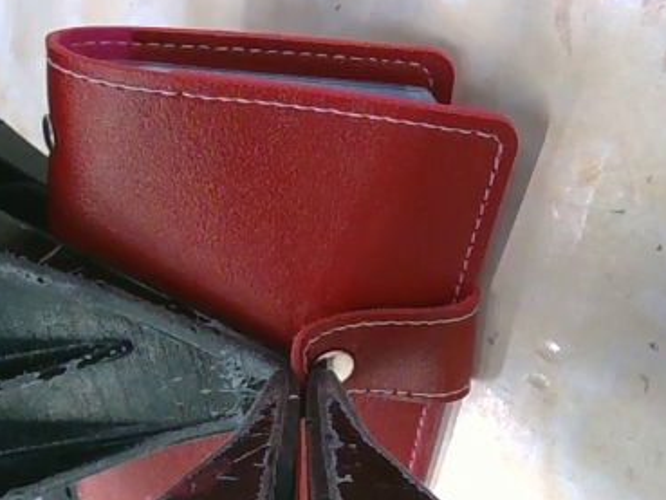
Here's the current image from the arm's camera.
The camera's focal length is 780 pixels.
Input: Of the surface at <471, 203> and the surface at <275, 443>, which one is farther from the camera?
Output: surface at <471, 203>
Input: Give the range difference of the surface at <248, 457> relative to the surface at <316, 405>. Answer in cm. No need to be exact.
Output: -2
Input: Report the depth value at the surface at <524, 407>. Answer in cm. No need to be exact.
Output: 15
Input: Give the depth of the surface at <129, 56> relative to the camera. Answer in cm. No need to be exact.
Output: 14
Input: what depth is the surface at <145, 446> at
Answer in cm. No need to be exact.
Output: 15
